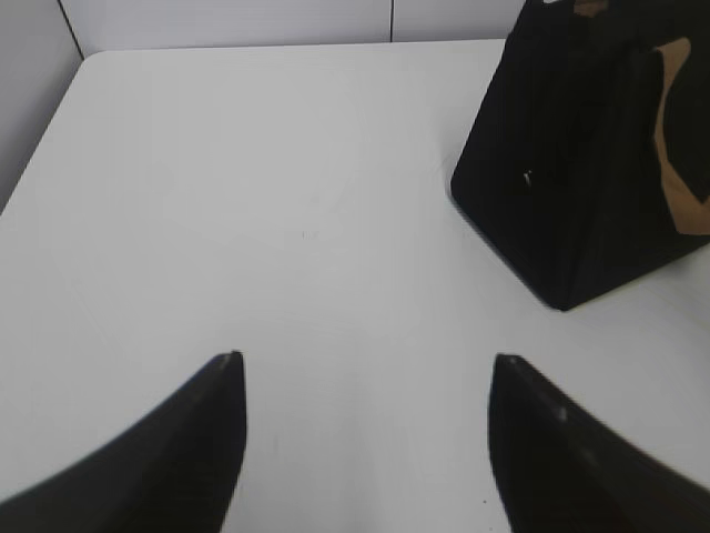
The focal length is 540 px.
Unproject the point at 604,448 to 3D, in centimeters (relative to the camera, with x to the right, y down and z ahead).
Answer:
(3.7, 2.9, 8.1)

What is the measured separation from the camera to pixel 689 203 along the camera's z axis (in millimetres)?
376

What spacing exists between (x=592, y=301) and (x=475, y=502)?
182 mm

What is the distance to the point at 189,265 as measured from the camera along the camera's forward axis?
1.512 feet

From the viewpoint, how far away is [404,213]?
0.492 metres

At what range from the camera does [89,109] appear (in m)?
0.621

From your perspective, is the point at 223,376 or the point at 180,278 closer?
the point at 223,376

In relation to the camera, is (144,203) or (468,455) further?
(144,203)

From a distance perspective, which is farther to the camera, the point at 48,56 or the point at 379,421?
the point at 48,56

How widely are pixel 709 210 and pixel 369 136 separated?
0.312 m

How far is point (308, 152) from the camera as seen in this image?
556 mm

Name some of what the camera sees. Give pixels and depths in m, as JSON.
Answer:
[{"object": "bag", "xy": [577, 156], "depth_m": 0.373}]

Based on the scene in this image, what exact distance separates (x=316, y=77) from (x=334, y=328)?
35.5cm

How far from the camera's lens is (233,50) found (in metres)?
0.698

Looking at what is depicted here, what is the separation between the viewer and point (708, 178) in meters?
0.369

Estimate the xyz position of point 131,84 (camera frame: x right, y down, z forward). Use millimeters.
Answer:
(-266, -194, 654)

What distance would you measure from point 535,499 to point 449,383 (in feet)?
0.972

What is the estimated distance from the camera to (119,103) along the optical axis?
628 mm
